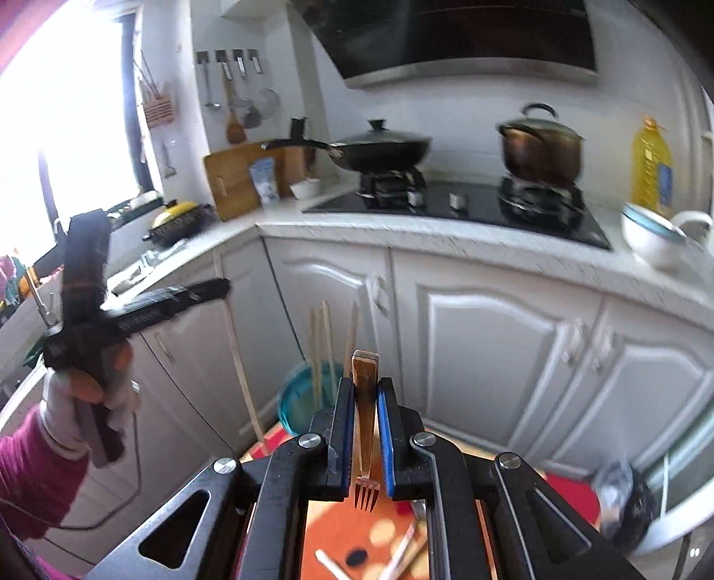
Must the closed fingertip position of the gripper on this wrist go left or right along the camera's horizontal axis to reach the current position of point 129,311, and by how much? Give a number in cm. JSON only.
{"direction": "left", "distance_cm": 15.1}

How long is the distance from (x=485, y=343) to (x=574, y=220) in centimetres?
35.5

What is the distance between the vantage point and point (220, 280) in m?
0.22

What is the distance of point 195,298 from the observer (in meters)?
0.19

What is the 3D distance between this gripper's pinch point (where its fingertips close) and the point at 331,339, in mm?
783

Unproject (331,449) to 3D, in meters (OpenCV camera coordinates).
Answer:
(-0.009, 0.042, 0.080)

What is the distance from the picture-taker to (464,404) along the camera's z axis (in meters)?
0.70

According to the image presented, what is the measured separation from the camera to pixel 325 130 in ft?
3.38

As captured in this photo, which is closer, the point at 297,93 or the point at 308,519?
the point at 308,519

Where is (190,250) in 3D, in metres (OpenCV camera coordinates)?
(-0.495, -0.192, 0.680)

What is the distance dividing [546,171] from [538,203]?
9.5 cm

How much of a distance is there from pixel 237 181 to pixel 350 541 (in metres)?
1.13

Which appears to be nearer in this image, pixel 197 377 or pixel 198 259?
pixel 198 259

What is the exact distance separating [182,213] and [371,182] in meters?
0.69

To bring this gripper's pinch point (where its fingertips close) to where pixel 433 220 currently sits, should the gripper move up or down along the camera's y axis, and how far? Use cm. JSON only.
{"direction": "up", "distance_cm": 22.9}

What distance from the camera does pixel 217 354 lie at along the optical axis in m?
0.77

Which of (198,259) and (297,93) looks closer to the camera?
(198,259)

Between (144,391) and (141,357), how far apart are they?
0.11 m

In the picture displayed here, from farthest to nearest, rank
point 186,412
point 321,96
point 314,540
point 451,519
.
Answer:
point 321,96 > point 186,412 > point 314,540 > point 451,519

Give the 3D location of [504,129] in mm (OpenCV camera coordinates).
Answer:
(325, -418, 445)

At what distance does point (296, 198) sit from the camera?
0.97m

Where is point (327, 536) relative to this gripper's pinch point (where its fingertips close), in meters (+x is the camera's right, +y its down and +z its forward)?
(-0.047, 0.278, 0.170)

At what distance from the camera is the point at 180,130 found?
2.657 feet

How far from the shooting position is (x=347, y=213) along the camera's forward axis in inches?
25.13

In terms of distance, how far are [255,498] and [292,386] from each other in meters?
0.34

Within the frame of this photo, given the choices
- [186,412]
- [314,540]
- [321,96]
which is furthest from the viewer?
[321,96]

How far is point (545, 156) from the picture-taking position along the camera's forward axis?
41.5cm
